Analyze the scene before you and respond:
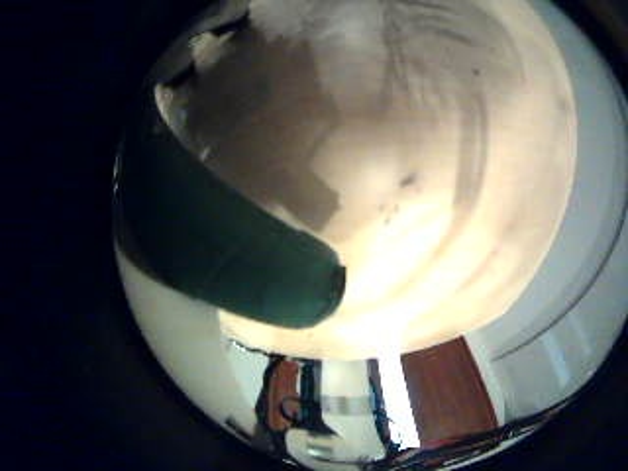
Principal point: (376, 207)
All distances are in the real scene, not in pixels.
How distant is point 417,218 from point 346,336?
0.140 meters

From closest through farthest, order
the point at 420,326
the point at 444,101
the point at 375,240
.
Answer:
the point at 444,101
the point at 375,240
the point at 420,326

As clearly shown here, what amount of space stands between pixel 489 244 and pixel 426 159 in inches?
2.81

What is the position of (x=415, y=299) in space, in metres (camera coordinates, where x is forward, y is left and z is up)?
(0.091, -0.026, -0.064)

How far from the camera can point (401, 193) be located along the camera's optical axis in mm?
57

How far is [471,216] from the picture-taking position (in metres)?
0.066

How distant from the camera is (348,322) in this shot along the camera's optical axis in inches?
3.86

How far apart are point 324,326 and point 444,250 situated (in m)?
0.116

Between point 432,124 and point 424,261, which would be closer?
point 432,124

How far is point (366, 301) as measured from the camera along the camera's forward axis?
0.280ft

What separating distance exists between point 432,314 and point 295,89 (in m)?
0.171

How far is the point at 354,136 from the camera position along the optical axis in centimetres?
4.6

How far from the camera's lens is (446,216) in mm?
64

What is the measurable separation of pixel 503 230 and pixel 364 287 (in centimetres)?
9.3

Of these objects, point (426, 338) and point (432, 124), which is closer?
point (432, 124)

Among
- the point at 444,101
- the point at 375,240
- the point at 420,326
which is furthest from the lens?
the point at 420,326

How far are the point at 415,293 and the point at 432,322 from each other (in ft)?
0.236

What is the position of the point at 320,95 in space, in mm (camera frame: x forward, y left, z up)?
(39, 19, 37)

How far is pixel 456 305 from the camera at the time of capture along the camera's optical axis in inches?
4.20

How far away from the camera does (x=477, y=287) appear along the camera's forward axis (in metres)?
0.099

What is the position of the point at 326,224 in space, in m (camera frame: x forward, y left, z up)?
(0.058, 0.021, -0.007)

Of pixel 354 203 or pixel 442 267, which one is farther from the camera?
pixel 442 267

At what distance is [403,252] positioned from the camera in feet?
0.229
